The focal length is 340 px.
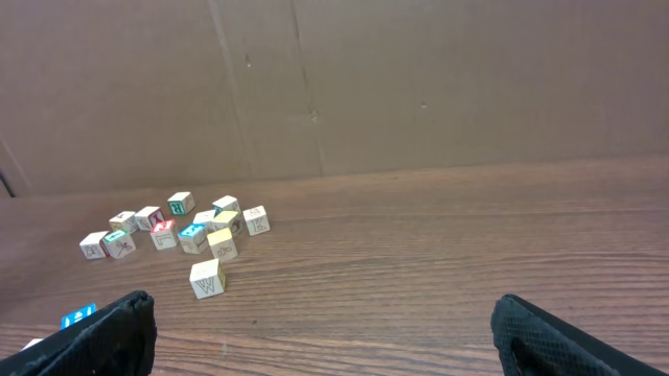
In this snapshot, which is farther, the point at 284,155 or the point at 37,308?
the point at 284,155

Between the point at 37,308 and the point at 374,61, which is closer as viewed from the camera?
the point at 37,308

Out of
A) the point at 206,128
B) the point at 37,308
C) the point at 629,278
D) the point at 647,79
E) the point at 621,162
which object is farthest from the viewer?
the point at 206,128

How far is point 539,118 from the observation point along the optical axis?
543 millimetres

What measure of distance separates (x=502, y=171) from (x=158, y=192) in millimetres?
679

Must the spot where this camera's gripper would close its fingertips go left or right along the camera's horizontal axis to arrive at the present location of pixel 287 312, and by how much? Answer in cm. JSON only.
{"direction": "left", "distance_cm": 4.5}

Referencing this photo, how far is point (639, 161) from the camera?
1.706ft

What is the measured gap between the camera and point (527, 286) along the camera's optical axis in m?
0.33

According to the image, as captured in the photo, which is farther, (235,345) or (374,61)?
(374,61)

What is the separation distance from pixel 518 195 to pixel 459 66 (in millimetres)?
220

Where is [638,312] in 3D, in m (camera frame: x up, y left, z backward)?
(-0.107, -0.259, -0.284)

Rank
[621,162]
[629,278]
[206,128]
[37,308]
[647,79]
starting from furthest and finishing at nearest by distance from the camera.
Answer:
[206,128] → [621,162] → [647,79] → [37,308] → [629,278]

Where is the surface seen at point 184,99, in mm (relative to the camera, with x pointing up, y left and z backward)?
(168, 284, -653)

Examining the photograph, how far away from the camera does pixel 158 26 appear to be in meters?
0.60

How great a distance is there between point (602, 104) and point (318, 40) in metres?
0.46

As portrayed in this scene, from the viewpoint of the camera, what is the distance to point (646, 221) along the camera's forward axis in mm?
388

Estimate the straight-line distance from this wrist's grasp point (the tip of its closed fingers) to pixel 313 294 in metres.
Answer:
0.29

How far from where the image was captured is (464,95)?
55.0 cm

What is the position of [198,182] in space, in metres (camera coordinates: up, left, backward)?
(0.010, 0.289, -0.734)

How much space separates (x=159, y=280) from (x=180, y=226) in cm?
14.4

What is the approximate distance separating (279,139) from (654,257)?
0.55m

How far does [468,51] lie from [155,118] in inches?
23.58

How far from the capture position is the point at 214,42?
23.35 inches

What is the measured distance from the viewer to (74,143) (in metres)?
0.76

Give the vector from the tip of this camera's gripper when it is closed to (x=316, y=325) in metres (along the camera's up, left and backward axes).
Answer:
(-0.100, 0.015, -0.234)

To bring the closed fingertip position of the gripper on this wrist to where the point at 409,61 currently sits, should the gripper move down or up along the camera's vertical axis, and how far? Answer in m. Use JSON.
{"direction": "up", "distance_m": 0.237}

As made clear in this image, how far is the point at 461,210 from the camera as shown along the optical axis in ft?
1.55
